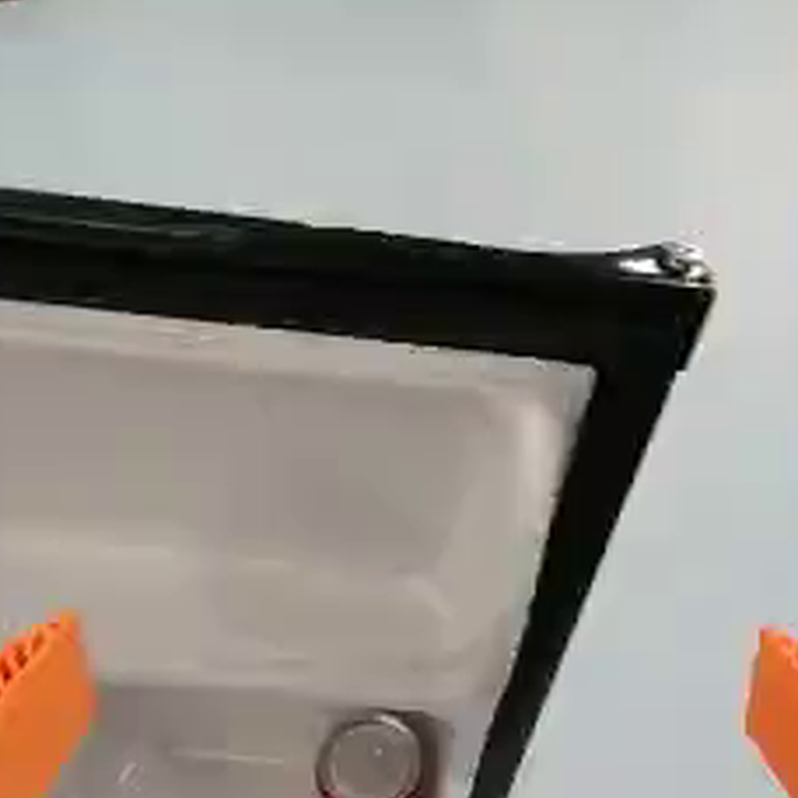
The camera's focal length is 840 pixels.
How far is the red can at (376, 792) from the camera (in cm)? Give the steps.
True span ≈ 5.4 cm
Edges: (320, 792), (425, 792)
Span in the image = 425 - 320 = 105 px
Distance from the camera = focal length × true span / span in the image = 840 × 5.4 / 105 = 43.2 cm
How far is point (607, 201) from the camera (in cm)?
206.3
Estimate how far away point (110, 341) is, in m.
0.29
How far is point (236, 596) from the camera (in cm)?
37.5
